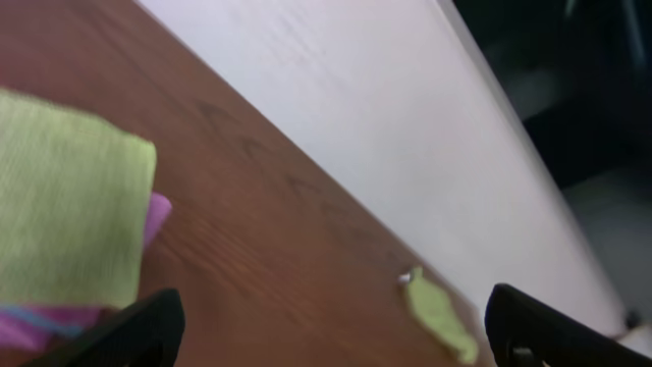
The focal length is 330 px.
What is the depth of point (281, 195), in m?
0.589
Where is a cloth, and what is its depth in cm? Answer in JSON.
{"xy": [77, 164], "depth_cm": 23.6}
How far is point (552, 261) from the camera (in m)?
1.022
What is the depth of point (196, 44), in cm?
57.6
